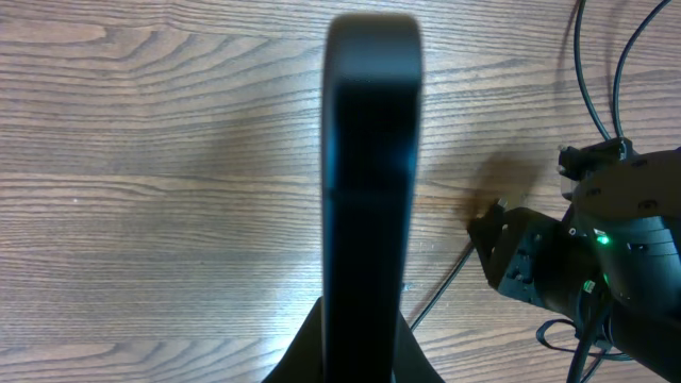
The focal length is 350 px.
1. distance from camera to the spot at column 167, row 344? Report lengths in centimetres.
33.6
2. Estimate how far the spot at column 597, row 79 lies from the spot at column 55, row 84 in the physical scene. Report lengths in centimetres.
49.6
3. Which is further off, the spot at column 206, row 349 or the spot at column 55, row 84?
spot at column 206, row 349
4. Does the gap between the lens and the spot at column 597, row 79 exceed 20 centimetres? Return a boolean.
True
